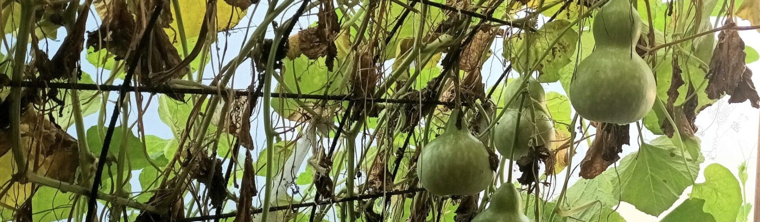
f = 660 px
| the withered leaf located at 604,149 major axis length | 0.100 metres |
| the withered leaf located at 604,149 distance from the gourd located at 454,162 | 0.295 metres |
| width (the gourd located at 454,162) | 0.110 metres |
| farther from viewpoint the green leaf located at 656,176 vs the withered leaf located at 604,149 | the green leaf |
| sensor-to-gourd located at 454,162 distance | 0.847 metres |
